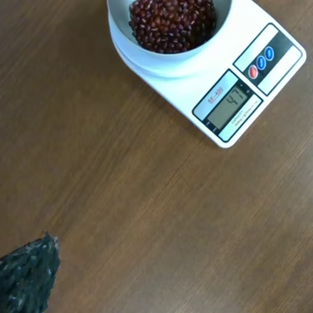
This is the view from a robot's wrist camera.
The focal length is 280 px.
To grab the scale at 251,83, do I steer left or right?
Right, I think.
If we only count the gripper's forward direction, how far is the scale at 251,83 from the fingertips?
About 26 centimetres along the axis.
